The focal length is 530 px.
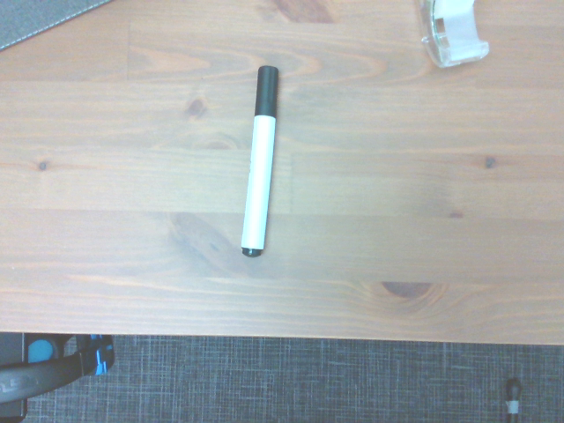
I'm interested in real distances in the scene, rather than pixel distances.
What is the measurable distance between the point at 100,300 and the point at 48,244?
5.4cm

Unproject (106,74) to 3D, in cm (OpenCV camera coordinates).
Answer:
(-12.4, -9.8, 38.1)

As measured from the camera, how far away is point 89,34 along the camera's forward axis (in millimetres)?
382

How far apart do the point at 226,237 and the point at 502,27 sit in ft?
0.80

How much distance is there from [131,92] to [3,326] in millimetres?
186

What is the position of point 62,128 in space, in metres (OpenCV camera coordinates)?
(-0.155, -0.060, 0.380)

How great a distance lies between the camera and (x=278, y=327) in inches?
14.64

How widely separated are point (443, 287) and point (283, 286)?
11.1 centimetres

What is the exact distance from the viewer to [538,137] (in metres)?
0.38

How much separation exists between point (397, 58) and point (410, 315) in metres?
0.18

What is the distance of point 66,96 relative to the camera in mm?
380

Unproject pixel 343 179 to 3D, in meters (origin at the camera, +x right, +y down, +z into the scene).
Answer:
(0.043, -0.024, 0.376)

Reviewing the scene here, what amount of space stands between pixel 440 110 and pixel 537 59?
0.251 ft

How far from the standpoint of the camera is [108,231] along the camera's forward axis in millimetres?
376

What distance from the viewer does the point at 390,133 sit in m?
0.38

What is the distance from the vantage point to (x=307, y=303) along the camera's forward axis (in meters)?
0.37

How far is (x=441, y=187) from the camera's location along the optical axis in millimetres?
375

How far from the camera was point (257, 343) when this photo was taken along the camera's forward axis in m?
0.97
